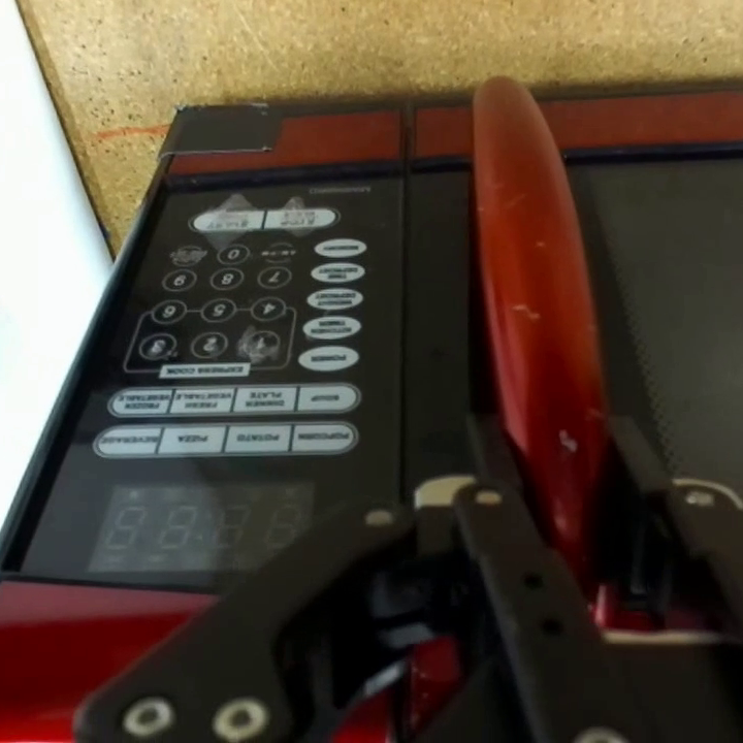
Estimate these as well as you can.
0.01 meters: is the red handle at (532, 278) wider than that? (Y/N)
Y
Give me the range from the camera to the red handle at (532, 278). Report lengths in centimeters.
17.2
